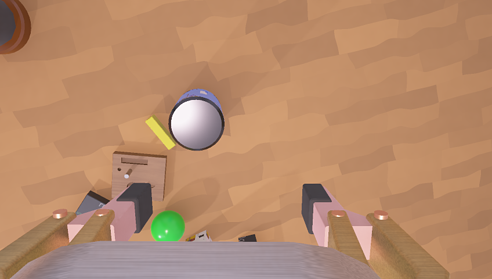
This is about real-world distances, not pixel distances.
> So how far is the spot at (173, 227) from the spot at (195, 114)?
21 cm.
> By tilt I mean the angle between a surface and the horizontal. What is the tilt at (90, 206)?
0°.
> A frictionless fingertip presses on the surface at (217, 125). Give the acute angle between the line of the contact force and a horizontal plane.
90°.
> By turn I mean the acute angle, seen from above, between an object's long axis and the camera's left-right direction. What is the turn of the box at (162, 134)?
55°.
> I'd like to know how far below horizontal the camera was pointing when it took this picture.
74°.
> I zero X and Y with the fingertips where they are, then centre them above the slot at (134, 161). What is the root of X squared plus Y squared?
16 cm.
